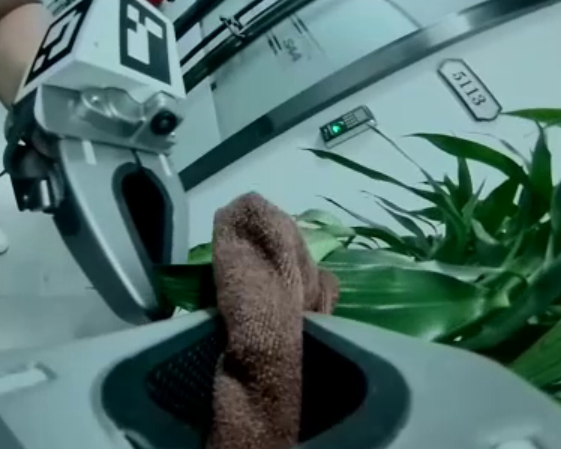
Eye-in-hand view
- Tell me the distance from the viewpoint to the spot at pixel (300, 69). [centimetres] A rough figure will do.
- approximately 91 cm
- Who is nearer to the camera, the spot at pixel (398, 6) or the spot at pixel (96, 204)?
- the spot at pixel (96, 204)
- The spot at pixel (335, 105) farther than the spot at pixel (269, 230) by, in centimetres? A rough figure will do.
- approximately 68 cm
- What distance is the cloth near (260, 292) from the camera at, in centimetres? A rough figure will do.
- approximately 8 cm
